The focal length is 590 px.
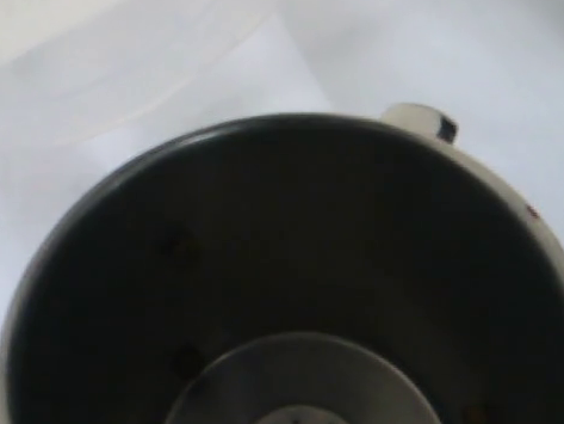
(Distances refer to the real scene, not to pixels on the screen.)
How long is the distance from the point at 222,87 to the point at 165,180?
1.209 feet

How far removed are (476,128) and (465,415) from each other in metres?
0.37

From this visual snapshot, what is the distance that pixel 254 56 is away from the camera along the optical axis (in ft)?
1.50

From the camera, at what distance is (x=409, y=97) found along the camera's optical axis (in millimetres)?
452

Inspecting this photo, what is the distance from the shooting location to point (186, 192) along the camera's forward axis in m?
0.10

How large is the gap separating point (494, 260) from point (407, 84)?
0.38 meters

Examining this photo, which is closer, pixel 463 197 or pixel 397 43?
pixel 463 197

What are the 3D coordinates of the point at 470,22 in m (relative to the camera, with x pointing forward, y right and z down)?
(0.454, 0.145, -0.147)

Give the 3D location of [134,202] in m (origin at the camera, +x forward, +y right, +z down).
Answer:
(0.096, -0.024, -0.002)

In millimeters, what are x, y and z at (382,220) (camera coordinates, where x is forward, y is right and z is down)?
(105, 18, 1)

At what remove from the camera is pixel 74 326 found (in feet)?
0.31

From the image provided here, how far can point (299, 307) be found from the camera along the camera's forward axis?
0.12m

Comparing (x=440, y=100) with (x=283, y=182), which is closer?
(x=283, y=182)

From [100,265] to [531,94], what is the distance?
42.5 centimetres

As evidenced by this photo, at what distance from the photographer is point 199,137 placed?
9.6cm

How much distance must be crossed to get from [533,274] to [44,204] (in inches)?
16.31

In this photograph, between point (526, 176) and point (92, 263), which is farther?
point (526, 176)

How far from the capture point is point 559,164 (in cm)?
43.8

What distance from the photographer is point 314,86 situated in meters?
0.46

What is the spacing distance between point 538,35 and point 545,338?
0.43m

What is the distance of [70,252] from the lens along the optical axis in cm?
9.0
